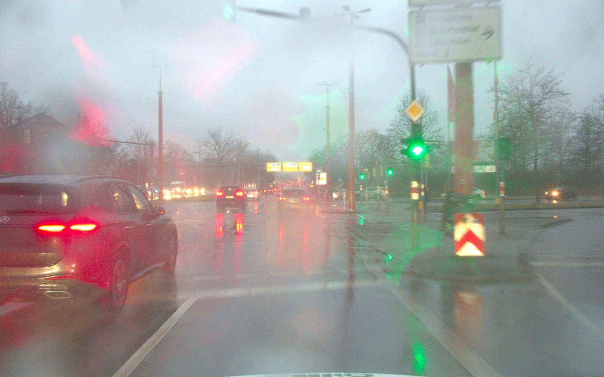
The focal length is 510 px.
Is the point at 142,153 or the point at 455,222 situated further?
the point at 142,153

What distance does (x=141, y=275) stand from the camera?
7.27 m

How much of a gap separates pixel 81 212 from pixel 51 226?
0.38m

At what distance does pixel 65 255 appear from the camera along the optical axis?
15.8 feet

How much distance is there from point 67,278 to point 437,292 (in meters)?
6.65

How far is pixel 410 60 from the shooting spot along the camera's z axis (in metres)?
11.3

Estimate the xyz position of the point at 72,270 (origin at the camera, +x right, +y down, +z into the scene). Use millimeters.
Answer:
(-2186, 761, 4744)

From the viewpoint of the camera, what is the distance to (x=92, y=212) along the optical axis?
5.48 m

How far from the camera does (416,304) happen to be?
9475mm

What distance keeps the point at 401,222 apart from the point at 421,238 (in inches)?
17.8

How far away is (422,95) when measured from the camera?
12.8m

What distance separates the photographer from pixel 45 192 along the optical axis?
4.99 m

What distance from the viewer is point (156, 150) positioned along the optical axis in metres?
44.3

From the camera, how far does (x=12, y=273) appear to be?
183 inches

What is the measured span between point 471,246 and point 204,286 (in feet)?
16.0

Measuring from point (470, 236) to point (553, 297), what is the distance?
1.69 m

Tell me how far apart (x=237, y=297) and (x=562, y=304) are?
567cm

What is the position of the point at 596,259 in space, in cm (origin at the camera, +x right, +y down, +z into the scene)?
(498, 121, 873)

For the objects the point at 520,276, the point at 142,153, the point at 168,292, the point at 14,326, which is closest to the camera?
the point at 14,326

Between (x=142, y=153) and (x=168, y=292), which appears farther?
(x=142, y=153)

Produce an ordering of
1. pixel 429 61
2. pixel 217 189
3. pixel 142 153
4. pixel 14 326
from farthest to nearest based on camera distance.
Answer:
pixel 142 153, pixel 217 189, pixel 429 61, pixel 14 326

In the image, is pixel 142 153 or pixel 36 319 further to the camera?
pixel 142 153

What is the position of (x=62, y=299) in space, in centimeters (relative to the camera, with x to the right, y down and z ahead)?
(-226, 101, 470)
